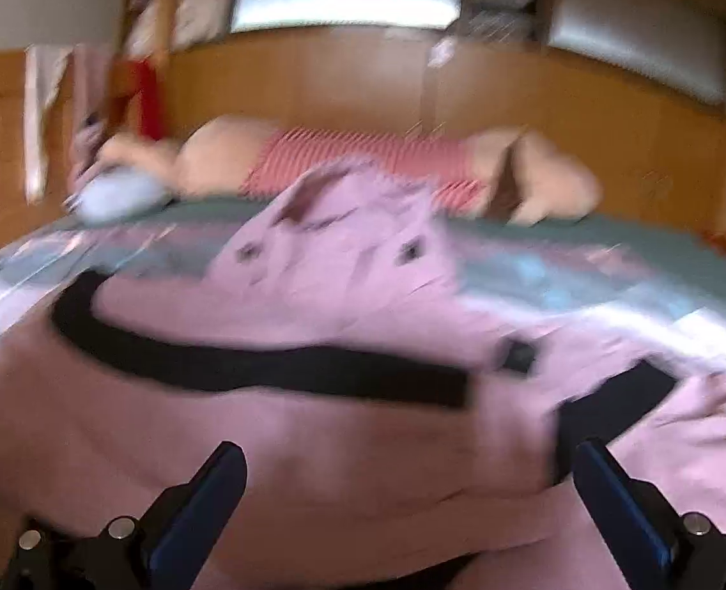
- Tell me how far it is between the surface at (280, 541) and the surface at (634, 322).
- approximately 42.9 cm
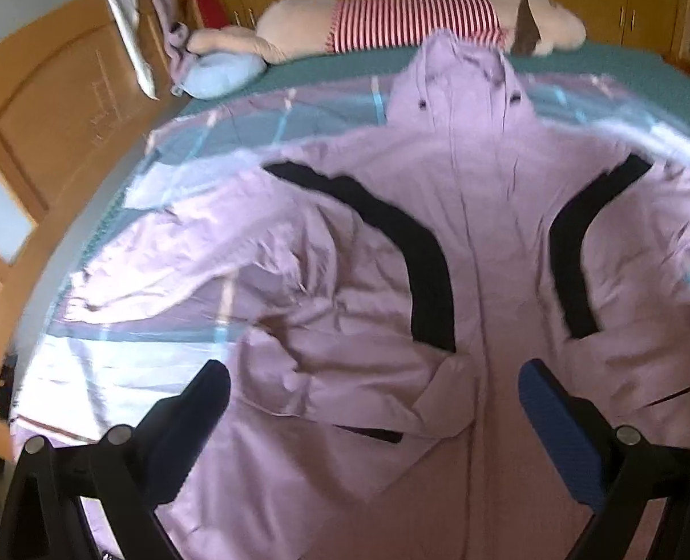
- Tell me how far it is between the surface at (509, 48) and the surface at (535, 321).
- approximately 93.6 cm
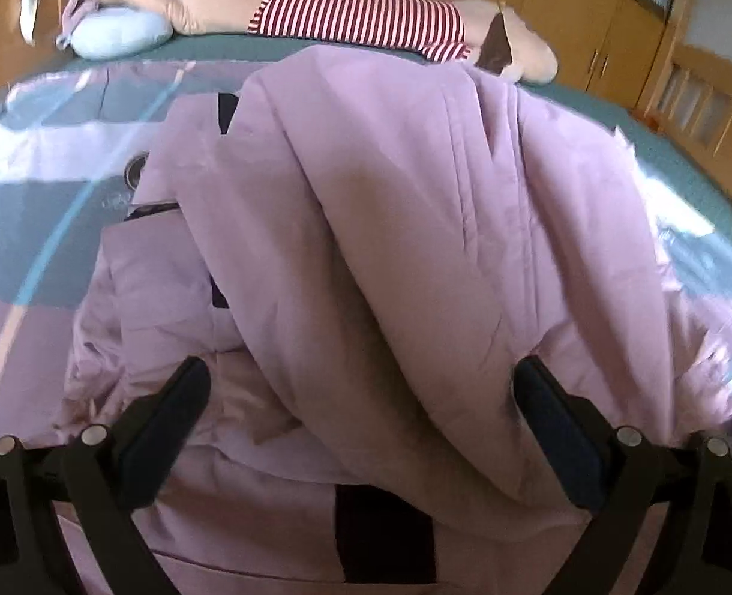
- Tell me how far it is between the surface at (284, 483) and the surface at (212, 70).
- approximately 60.7 cm
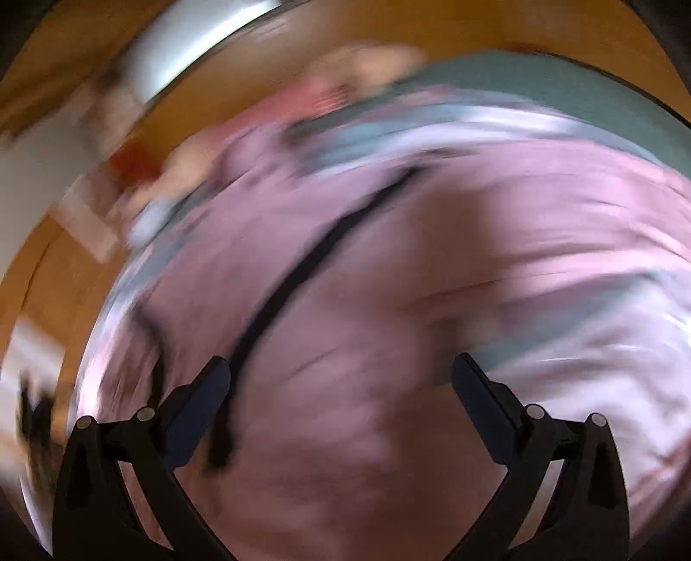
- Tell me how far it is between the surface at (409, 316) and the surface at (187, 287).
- approximately 36.6 cm
